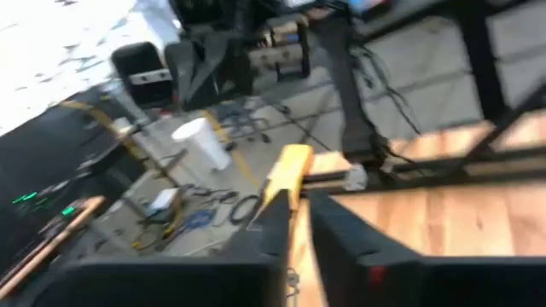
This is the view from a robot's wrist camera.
Between pixel column 515, row 147 and pixel column 169, row 51, the lens is nearest to pixel column 169, row 51.
The distance between the lens and pixel column 451, row 134 is 2.2 ft.
The depth of pixel column 235, row 148 is 12.9 ft.
The estimated depth of pixel column 183, row 130 from the camera is 11.1 ft.
